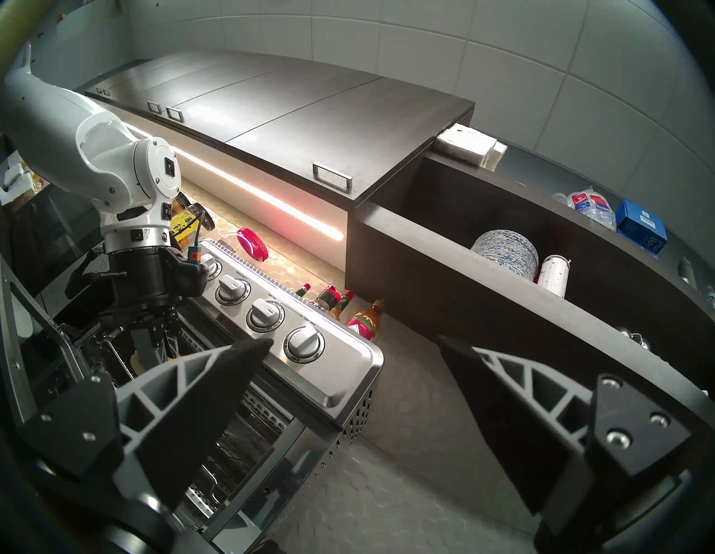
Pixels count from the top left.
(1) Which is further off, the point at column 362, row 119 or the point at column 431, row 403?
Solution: the point at column 362, row 119
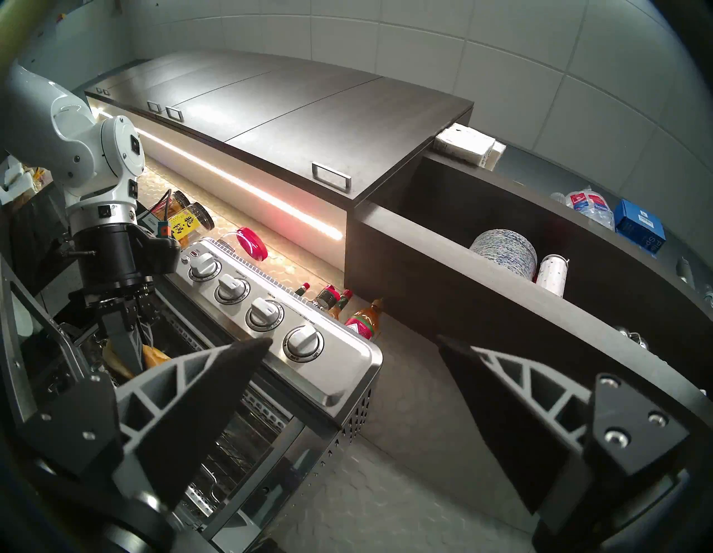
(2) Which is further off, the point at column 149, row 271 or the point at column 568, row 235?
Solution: the point at column 568, row 235
